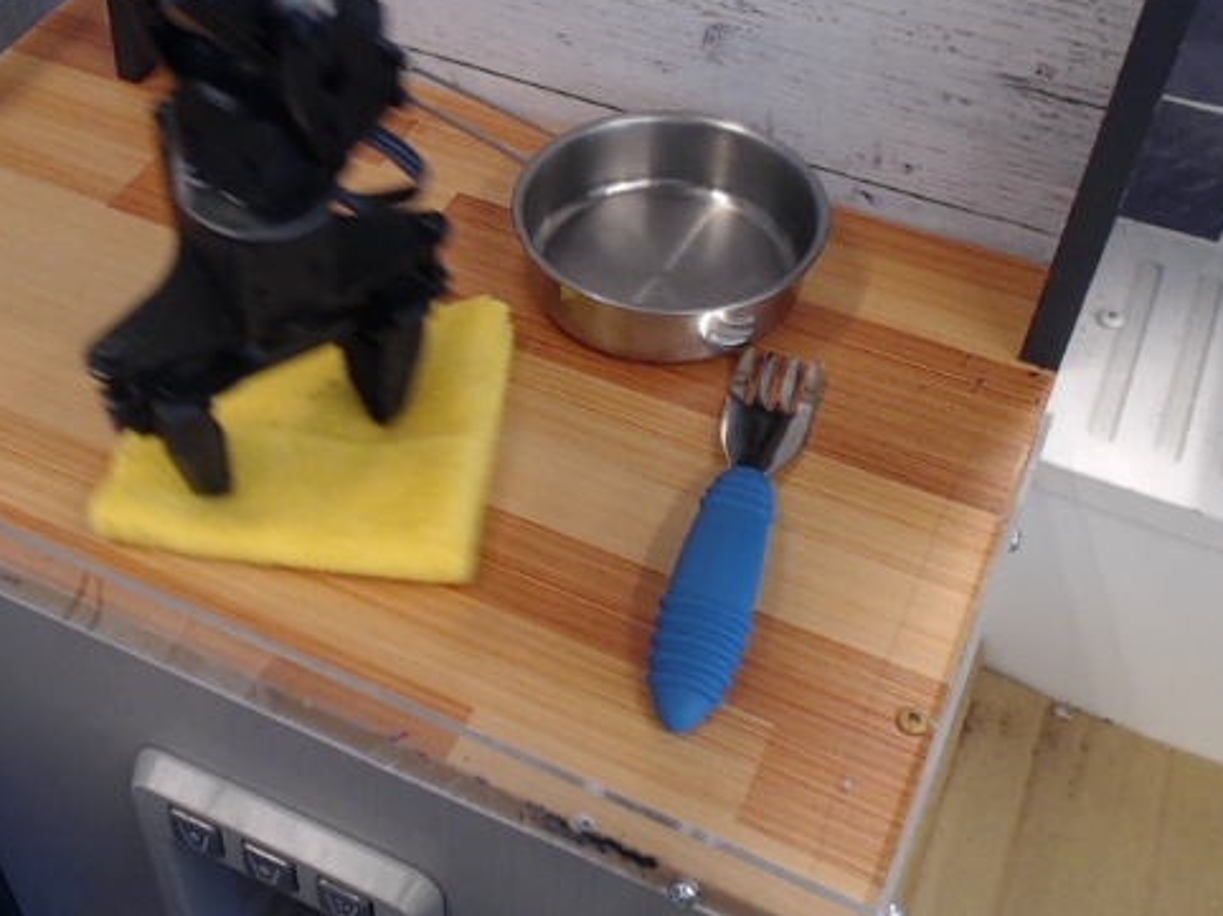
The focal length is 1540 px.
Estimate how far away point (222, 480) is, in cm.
43.9
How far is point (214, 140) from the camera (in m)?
0.354
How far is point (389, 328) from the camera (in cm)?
42.4
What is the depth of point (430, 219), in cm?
42.3
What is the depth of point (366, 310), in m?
0.429
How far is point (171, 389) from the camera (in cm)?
40.4
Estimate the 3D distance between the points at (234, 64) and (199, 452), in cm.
12.2
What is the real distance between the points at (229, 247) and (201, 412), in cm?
5.6
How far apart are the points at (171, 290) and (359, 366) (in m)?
0.078
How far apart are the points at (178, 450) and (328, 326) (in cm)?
5.3
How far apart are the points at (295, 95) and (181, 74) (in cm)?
3.2
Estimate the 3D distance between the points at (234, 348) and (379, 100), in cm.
9.1
